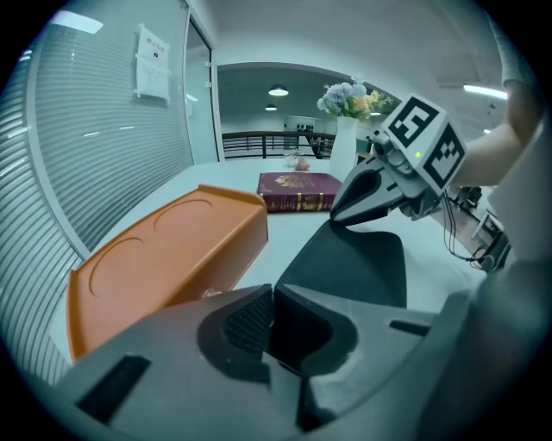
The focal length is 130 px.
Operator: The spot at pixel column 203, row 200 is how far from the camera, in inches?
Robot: Roughly 7.1 inches from the viewpoint.
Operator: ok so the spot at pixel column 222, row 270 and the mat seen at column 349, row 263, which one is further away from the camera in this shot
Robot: My answer is the mat seen at column 349, row 263.
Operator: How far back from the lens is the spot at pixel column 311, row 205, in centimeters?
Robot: I'd say 26.8 centimeters.
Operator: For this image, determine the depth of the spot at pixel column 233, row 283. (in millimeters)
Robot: Around 142 millimeters.
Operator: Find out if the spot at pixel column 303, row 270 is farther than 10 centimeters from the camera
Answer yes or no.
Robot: Yes.
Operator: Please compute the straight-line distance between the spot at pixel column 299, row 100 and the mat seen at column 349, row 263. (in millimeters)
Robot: 5634 millimeters
